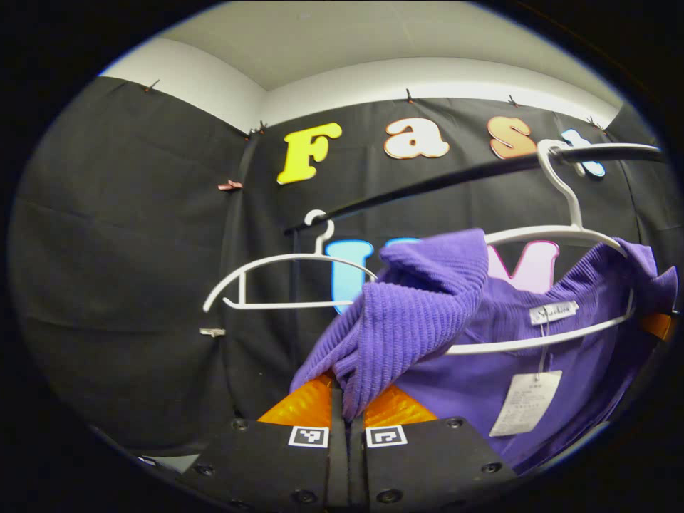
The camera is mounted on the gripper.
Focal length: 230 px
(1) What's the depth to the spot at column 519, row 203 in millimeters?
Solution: About 548 mm
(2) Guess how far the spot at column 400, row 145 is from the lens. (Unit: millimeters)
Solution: About 730 mm
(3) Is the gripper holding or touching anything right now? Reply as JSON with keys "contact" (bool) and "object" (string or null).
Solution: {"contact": true, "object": "purple ribbed garment"}
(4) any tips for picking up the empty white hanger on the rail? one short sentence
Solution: Grip it near the base of the hook and lift it up until the hook clears the rail.
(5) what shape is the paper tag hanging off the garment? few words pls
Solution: Flat rectangle
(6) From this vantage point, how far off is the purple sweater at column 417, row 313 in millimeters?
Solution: About 97 mm
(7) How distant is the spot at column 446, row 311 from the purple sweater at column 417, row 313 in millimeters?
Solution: About 15 mm
